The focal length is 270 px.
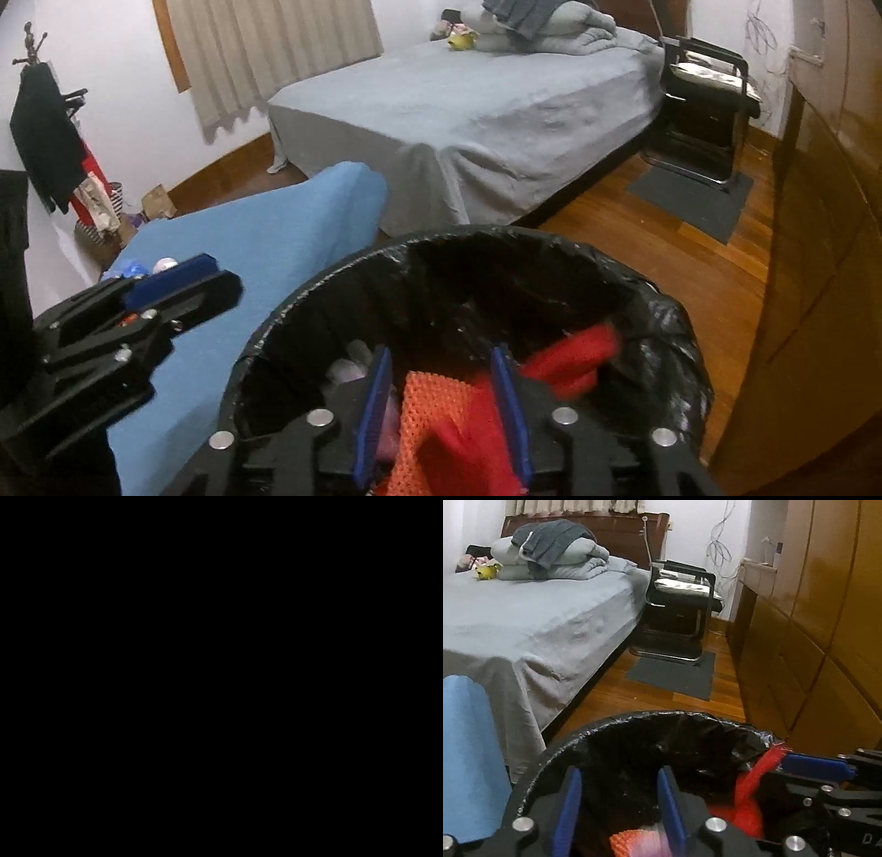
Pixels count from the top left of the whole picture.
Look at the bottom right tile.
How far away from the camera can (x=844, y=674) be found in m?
0.581

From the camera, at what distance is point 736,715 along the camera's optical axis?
1382 mm

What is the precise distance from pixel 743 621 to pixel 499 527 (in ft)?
8.917

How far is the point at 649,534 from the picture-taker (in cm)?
218.5

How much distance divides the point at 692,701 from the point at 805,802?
50.40 inches

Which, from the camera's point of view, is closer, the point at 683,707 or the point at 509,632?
the point at 509,632

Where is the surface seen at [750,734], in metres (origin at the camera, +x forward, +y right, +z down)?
(0.333, 0.115, 0.070)

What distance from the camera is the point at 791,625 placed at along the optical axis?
0.994 metres

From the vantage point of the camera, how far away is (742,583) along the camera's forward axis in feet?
6.812

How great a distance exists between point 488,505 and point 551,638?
9.314 feet

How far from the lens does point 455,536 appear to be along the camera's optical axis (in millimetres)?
2045

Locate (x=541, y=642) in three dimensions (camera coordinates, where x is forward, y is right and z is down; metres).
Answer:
(0.744, -0.354, -0.114)

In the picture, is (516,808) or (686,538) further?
(686,538)

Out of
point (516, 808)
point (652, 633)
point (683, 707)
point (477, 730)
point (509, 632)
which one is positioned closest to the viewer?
point (516, 808)

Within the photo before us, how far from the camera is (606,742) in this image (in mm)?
306

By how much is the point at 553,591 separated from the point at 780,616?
107.2 cm

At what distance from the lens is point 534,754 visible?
2.311ft
